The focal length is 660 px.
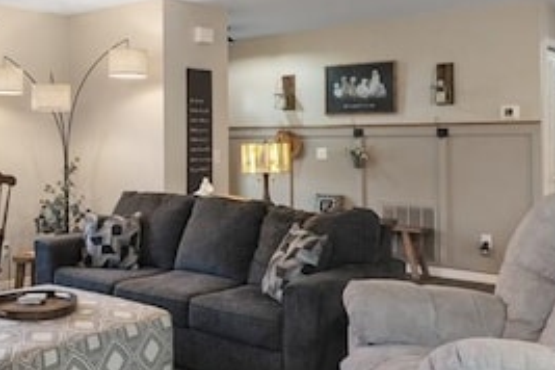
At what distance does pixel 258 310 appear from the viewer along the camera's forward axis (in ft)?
11.6

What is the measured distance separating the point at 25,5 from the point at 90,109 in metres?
1.10

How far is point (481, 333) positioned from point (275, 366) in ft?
3.38

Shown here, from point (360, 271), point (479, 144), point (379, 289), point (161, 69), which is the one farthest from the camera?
point (479, 144)

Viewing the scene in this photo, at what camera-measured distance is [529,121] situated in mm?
6339

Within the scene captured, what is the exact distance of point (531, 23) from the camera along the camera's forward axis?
6199 millimetres

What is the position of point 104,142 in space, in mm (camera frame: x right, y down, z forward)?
(-1573, -389, 5851)

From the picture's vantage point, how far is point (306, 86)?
25.1ft

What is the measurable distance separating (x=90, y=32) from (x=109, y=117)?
833 millimetres

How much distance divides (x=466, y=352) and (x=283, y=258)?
1.62 meters

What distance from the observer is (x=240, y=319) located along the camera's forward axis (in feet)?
11.7

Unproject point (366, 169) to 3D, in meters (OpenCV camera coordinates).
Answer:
(0.89, -0.18, 7.29)

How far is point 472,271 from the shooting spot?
671cm

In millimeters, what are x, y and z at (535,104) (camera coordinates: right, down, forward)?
(2191, -723, 6284)

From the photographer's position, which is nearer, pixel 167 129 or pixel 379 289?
pixel 379 289

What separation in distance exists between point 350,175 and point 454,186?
3.64ft

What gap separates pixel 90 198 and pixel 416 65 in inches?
136

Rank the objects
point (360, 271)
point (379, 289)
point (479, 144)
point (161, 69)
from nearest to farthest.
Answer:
1. point (379, 289)
2. point (360, 271)
3. point (161, 69)
4. point (479, 144)

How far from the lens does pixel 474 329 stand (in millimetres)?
2922

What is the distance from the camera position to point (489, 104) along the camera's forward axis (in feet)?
21.3

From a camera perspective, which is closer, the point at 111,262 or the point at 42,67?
the point at 111,262

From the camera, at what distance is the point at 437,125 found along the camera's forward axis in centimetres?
681

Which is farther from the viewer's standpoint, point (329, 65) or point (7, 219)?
point (329, 65)
